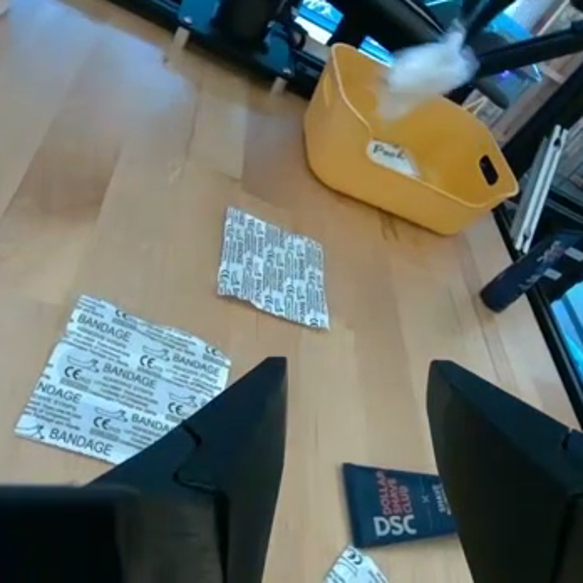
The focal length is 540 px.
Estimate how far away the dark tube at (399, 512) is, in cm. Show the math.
Real span: about 3.9 cm
Opposite edges: (393, 469), (404, 542)
Span in the image = sqrt((404 - 393)^2 + (542 - 469)^2) = 74 px
Distance from the camera = focal length * real span / span in the image = 540 * 3.9 / 74 = 28.5 cm
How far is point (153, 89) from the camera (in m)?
0.455
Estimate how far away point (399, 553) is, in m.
0.297
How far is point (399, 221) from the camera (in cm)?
52.9
